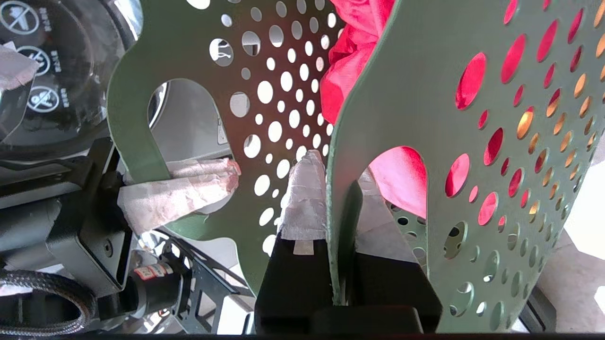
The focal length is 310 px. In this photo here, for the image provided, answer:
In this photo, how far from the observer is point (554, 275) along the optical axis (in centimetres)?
58.8

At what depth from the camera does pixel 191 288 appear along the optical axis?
0.55 m

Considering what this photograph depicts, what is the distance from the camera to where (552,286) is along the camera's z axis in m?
0.59

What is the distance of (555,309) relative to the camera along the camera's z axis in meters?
0.59
